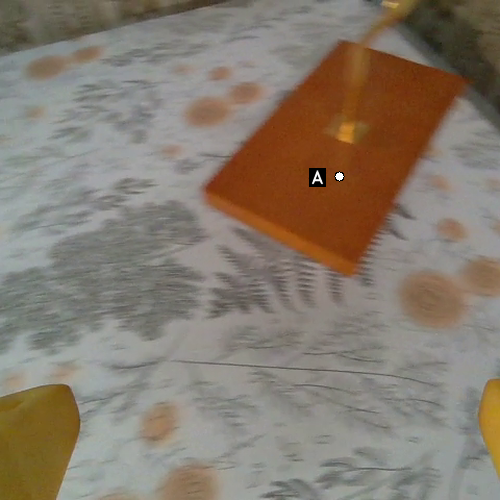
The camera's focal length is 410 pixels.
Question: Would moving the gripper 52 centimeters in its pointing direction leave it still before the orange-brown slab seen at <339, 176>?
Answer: No.

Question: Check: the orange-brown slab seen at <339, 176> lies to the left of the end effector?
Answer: No.

